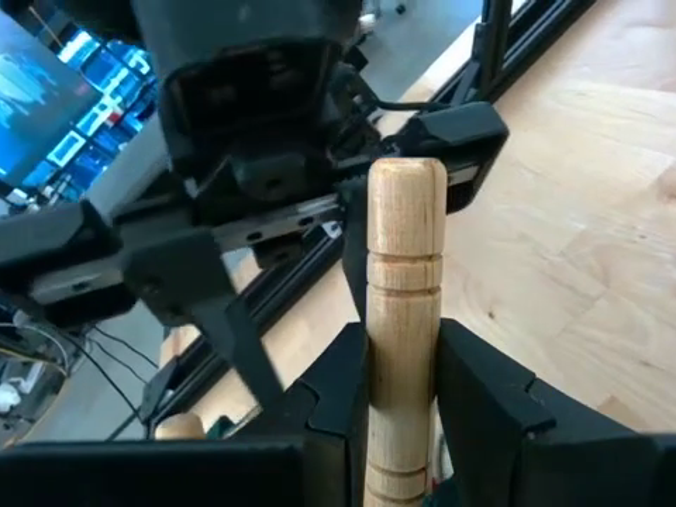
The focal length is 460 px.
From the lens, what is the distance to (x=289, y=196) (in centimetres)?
16.5

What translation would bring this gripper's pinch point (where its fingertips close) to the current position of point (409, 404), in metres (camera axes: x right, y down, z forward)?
(0.001, 0.012, -0.014)

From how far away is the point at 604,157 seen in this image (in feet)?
1.035

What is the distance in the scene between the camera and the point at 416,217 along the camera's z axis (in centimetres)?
8.8

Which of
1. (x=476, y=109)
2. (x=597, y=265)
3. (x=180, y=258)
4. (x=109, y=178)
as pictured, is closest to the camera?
(x=180, y=258)

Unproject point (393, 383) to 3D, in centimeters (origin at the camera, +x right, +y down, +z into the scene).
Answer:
(1.2, 2.7, 9.5)

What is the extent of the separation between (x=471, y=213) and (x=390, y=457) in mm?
305

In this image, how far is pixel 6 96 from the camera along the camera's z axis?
753 millimetres

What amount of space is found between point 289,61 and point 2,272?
106mm

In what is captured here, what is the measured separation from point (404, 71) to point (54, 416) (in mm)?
3441

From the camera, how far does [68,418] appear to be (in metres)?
3.168

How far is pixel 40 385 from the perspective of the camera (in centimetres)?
368.0

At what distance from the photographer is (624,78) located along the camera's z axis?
347 millimetres

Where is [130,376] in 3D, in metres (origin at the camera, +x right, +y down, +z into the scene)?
(-1.296, 0.771, 2.873)

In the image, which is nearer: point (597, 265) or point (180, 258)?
point (180, 258)

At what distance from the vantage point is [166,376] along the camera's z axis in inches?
20.95

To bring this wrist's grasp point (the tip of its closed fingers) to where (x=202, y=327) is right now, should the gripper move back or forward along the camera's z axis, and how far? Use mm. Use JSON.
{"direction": "forward", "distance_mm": 31}

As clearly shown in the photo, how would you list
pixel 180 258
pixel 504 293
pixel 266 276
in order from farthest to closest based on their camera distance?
pixel 266 276 > pixel 504 293 > pixel 180 258

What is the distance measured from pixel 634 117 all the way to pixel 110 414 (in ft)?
10.093

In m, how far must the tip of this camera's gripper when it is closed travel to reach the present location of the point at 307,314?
0.347

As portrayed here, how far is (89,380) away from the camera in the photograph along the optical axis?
10.958 ft

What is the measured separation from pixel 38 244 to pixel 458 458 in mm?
128

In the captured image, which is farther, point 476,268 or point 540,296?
point 476,268

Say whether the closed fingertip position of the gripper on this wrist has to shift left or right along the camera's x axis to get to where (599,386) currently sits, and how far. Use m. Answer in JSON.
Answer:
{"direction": "right", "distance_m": 0.122}

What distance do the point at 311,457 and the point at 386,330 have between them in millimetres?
57

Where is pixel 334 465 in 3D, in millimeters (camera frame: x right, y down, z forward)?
(0, 23, 48)

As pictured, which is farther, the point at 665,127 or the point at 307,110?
the point at 665,127
